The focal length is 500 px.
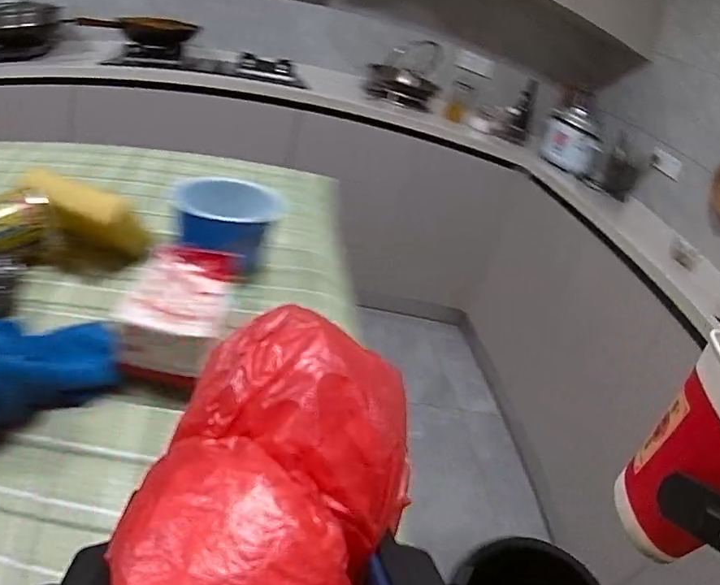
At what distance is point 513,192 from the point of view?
6.071 feet

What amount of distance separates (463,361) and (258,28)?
159.6 cm

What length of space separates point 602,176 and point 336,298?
2.102 metres

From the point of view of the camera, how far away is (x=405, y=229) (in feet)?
6.167

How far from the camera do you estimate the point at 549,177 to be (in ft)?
5.418

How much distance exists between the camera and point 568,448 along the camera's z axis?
4.517ft

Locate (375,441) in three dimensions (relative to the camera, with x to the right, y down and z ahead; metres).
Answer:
(0.004, 0.032, 0.104)

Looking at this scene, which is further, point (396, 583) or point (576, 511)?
point (576, 511)

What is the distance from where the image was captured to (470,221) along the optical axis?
1.895 metres

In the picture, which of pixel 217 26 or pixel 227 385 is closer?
pixel 227 385

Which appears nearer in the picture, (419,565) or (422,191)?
(419,565)

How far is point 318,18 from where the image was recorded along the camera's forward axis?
6.164 ft

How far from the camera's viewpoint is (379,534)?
9.6 centimetres

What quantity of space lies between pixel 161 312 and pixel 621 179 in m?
2.177

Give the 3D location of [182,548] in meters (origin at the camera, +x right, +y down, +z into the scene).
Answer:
(-0.030, 0.045, 0.074)

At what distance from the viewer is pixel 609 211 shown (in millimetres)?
1434

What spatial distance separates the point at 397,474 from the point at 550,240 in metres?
1.681

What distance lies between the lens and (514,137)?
2.023 meters

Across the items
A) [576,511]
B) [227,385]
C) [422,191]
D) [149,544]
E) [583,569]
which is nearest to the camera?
[149,544]

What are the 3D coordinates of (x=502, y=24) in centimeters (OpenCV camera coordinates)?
(70.5, -123.0, 198.1)

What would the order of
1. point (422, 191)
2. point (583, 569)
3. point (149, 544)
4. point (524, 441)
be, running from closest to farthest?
point (149, 544)
point (583, 569)
point (524, 441)
point (422, 191)

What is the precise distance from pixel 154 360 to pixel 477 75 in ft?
7.445

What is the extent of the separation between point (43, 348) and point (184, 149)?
59.97 inches
